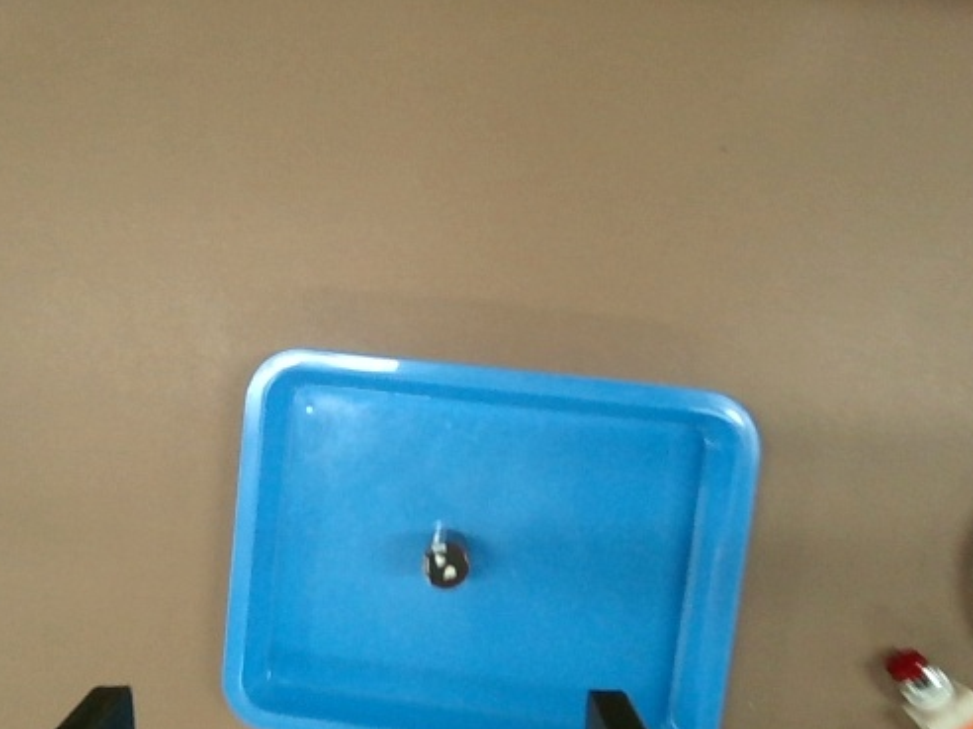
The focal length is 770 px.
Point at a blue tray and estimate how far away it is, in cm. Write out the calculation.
Position in the image: (596, 494)
Edge pixels: (237, 538), (738, 594)
Span in the image = √((738 − 237)² + (594 − 538)²) = 504 px
Real span ≈ 33.6 cm
Distance from the camera = focal length × real span ÷ span in the image = 770 × 33.6 ÷ 504 = 51.3 cm
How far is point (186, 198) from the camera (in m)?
0.53
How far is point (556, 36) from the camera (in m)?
0.51
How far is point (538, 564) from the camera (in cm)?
53.3
